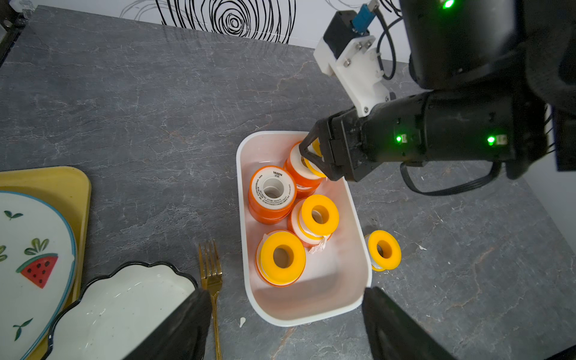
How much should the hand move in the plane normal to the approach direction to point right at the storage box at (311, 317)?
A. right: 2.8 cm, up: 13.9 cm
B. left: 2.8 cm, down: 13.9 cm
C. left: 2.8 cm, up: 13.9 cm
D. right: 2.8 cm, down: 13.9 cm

D.

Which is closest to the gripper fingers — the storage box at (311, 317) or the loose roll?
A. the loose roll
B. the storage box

B.

